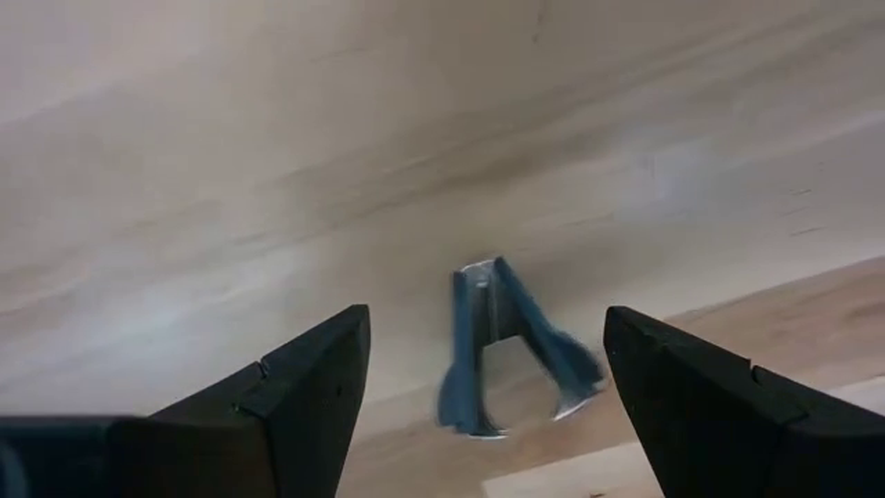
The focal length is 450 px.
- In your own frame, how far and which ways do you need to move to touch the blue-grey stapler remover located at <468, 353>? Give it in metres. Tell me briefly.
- Looks like 0.003 m left, 0.024 m down and 0.028 m forward.
